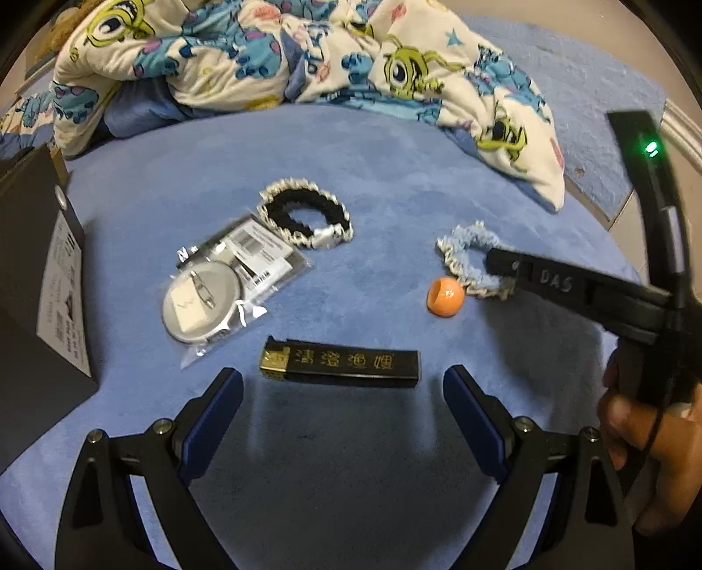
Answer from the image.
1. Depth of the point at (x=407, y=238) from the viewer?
From where the picture was taken, the point at (x=407, y=238) is about 8.0 in away.
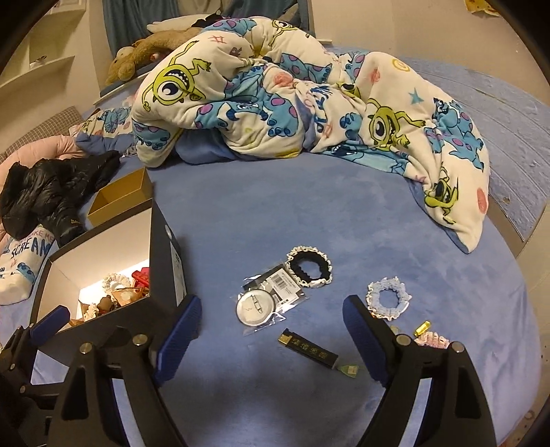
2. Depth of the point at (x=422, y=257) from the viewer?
From where the picture was taken, the point at (x=422, y=257) is about 11.6 in away.
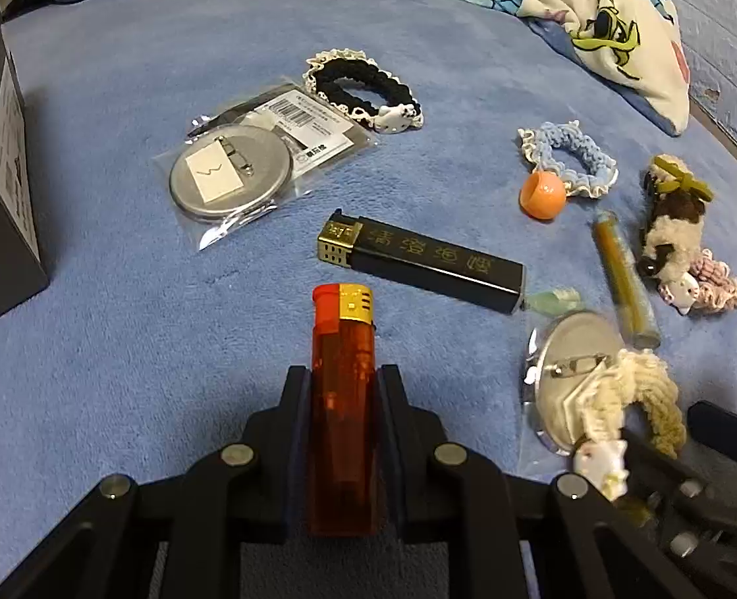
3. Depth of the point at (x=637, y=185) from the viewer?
From where the picture was taken, the point at (x=637, y=185) is about 8.8 in away.
